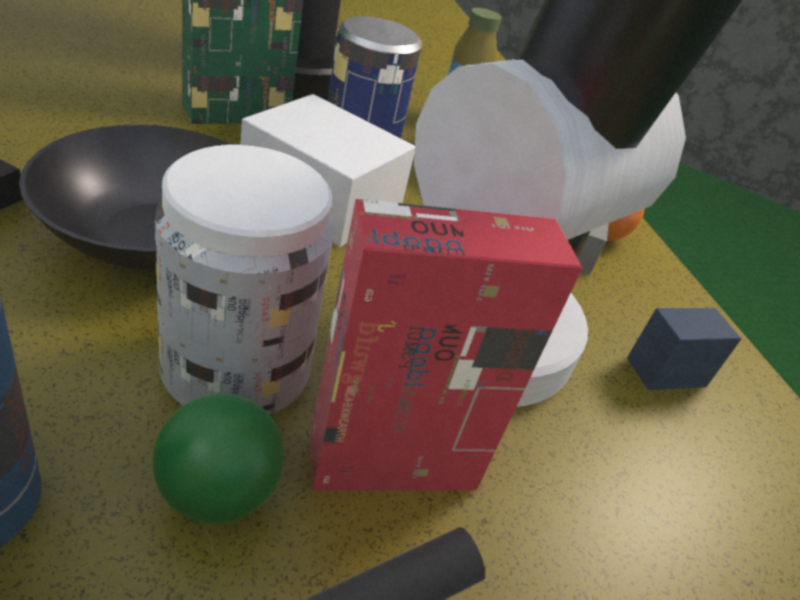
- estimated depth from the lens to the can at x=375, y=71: 569 mm.
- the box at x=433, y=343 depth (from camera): 290 mm.
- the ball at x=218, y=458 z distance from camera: 290 mm.
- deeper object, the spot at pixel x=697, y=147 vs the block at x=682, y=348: The spot at pixel x=697, y=147.
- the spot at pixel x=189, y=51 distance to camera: 581 mm.
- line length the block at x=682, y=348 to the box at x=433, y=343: 228 mm.
